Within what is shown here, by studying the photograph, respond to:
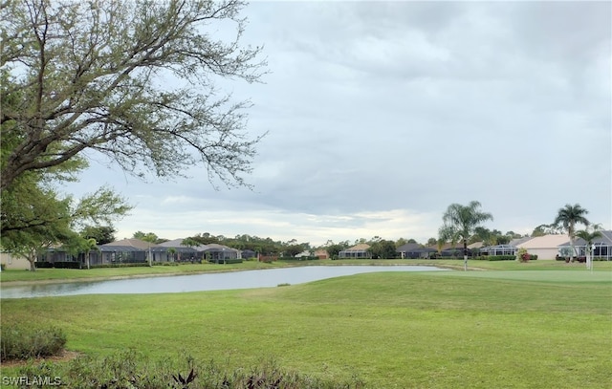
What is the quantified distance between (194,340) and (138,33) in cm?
639

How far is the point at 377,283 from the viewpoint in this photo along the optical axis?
23453 mm

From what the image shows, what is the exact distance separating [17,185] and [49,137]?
7808mm

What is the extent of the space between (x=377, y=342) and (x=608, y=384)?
4.44 meters

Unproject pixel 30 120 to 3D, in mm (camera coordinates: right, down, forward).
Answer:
(-4439, -1185, 8094)

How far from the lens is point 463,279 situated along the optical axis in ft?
77.3

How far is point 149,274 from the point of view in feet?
196

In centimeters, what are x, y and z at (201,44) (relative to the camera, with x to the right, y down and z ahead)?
(-200, -286, 959)

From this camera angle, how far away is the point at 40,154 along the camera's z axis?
941 centimetres

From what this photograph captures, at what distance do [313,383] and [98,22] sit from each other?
6.78m

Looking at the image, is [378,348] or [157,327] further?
[157,327]

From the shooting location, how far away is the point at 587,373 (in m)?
7.62

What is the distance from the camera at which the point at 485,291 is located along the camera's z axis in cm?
2002

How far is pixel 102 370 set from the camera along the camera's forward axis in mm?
5148

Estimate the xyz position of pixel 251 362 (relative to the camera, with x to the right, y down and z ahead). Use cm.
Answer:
(-91, 283, 847)

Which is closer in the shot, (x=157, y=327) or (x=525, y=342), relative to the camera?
(x=525, y=342)

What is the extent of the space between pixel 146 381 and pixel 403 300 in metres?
15.5

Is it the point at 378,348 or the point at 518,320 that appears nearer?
the point at 378,348

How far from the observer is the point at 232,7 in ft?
32.1

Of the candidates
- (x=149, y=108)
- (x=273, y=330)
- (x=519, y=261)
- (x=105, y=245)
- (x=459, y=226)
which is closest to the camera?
(x=149, y=108)

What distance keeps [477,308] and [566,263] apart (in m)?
45.5

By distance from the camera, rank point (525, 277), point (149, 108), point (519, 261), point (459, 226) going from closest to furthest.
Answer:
point (149, 108)
point (525, 277)
point (459, 226)
point (519, 261)

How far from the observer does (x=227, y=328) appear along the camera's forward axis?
12727 millimetres
